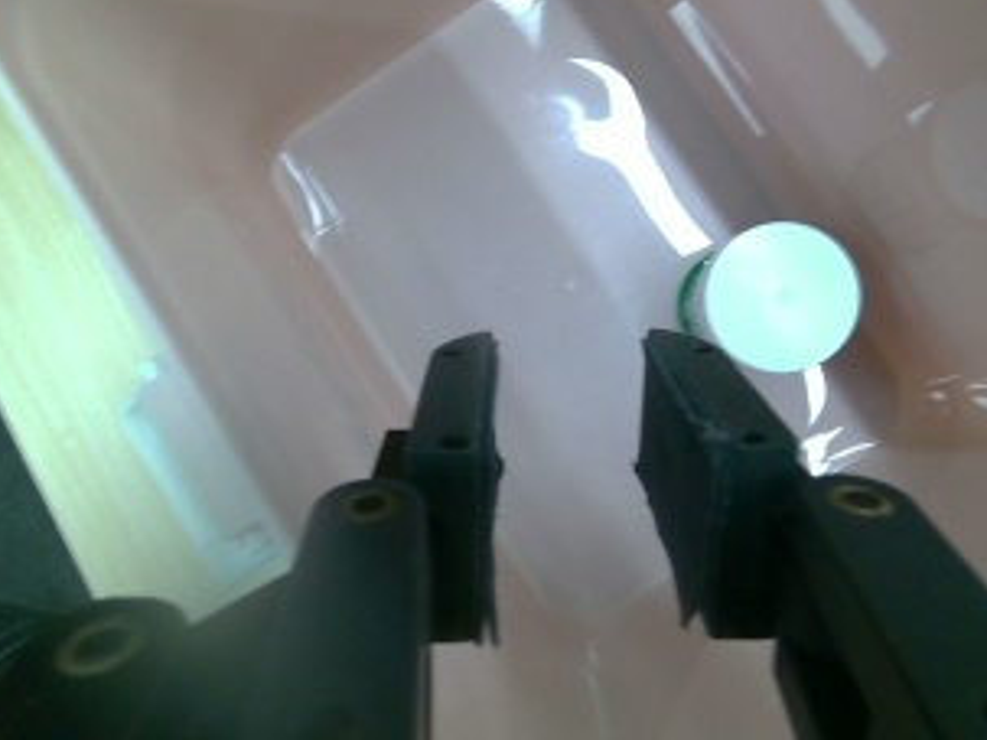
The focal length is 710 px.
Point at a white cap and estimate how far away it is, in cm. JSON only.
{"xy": [783, 295], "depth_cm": 18.7}
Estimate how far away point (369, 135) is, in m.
0.25
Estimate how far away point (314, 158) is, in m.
0.25
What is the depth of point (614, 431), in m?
0.24
